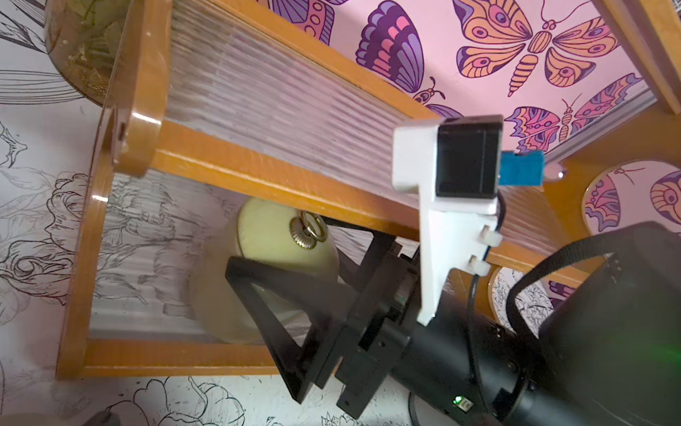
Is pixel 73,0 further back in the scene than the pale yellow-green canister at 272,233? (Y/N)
Y
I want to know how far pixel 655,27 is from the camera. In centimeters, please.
20.1 centimeters
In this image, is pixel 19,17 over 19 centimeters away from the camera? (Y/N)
Y
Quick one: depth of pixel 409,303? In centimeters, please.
18.0 centimeters
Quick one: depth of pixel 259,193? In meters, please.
0.155 meters
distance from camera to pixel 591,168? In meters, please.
0.447 meters
